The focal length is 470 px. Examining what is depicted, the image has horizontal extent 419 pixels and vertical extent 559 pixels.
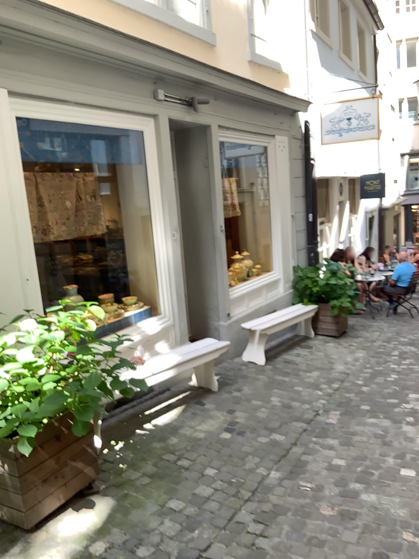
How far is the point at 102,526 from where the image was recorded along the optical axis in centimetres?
245

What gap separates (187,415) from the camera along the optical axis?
394cm

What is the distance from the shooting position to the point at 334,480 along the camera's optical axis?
290 centimetres

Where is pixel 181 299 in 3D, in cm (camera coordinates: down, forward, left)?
(22, 478, 30)

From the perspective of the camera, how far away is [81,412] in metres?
2.20

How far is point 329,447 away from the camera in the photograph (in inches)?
132

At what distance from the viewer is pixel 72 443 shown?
8.52 ft

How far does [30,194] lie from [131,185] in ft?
3.73

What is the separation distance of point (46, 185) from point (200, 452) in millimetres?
2465

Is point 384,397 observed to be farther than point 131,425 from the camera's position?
Yes

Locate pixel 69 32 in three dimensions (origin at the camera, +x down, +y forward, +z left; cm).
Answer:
(-170, 326, 97)

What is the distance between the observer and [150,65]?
4.03 m

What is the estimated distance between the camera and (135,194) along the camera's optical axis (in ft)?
15.2

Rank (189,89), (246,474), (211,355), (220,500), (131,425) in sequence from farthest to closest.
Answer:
(189,89), (211,355), (131,425), (246,474), (220,500)

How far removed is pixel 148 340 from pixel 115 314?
386 mm

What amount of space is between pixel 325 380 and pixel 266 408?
3.30ft

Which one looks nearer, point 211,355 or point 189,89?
point 211,355

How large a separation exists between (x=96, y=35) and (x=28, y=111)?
0.78 m

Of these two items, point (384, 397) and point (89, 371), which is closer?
point (89, 371)

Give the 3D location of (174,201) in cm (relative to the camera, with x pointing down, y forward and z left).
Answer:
(-78, 475, 36)

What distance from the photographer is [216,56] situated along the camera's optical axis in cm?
486

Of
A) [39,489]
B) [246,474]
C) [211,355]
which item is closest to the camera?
[39,489]

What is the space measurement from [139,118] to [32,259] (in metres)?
1.75
